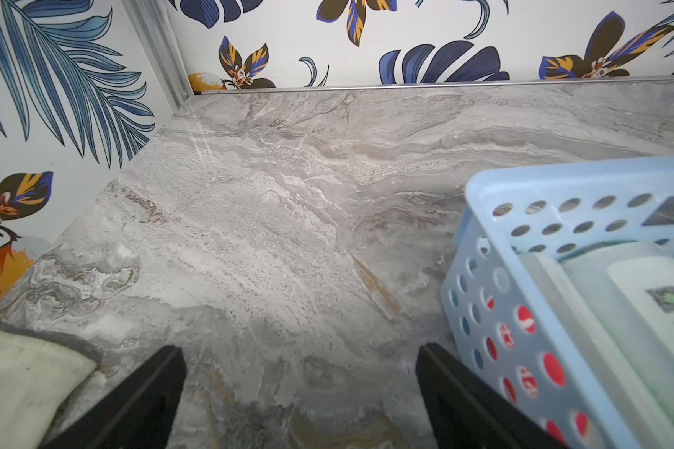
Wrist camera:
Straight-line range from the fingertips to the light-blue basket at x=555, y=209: 13.3 cm.
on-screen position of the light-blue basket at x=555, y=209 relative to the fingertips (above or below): Above.
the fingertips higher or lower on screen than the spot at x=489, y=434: Higher.
